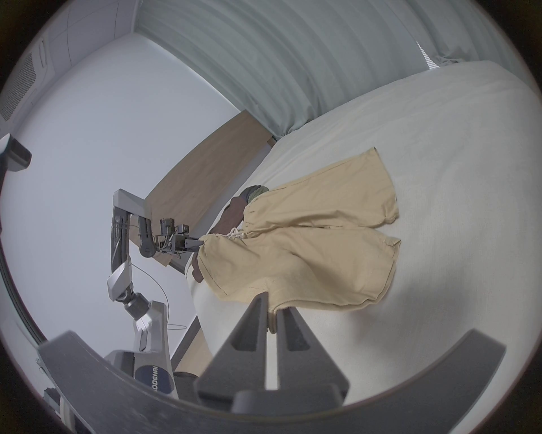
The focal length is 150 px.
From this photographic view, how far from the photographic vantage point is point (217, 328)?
0.30 meters

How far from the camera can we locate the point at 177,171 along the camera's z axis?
0.93 meters

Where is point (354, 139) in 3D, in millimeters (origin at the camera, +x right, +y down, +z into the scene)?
(281, -258, 412)

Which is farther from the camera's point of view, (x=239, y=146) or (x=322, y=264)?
(x=239, y=146)

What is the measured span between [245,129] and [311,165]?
1.05 metres

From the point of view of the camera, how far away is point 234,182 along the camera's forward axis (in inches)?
46.51

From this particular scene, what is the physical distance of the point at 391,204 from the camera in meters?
0.19

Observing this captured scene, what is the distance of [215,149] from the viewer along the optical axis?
3.576 ft

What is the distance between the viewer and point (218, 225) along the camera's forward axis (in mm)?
686

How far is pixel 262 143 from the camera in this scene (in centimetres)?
133.8

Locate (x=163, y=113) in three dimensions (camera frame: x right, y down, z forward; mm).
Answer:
(-896, -865, 879)

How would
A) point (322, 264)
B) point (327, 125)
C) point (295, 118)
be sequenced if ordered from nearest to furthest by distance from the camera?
point (322, 264) → point (327, 125) → point (295, 118)

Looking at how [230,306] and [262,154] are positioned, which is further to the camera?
[262,154]

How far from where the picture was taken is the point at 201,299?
45.2cm

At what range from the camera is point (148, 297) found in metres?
0.78

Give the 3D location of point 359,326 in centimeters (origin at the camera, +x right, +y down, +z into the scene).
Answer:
(10.9, 13.3, 13.6)

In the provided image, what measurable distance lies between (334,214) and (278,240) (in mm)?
134

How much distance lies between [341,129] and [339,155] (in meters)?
0.24

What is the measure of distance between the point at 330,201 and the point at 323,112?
1132 mm

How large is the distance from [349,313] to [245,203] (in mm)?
559

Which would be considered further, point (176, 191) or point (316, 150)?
point (176, 191)

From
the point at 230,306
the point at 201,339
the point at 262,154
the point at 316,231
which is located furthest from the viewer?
the point at 262,154

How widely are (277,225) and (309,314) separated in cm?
20.9
